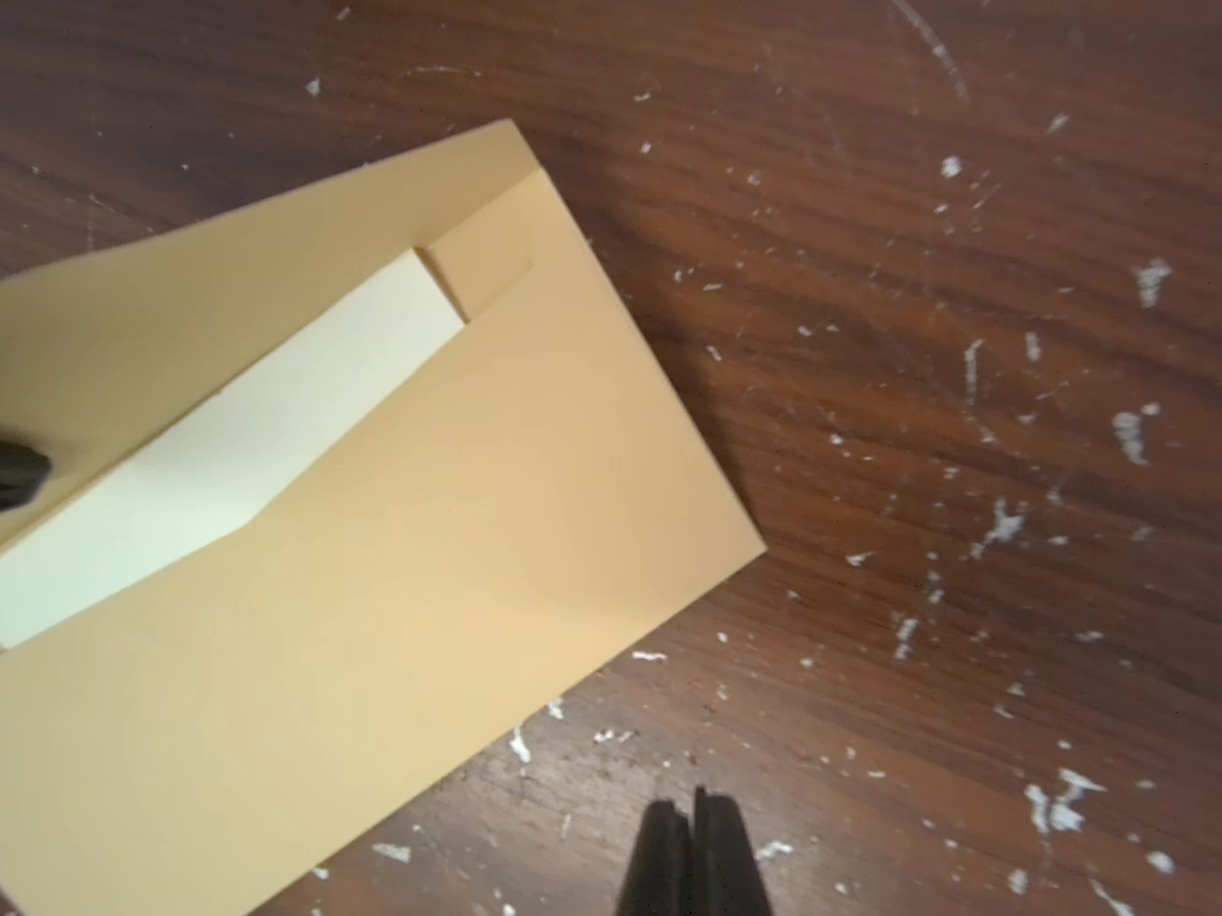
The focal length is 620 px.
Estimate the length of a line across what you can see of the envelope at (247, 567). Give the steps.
True span ≈ 15.0 cm
Endpoints: (39, 269), (409, 799)
Span in the image = sqrt((409 - 39)^2 + (799 - 269)^2) = 646 px
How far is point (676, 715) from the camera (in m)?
0.184
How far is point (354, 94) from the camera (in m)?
0.228
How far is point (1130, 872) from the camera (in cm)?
16.3
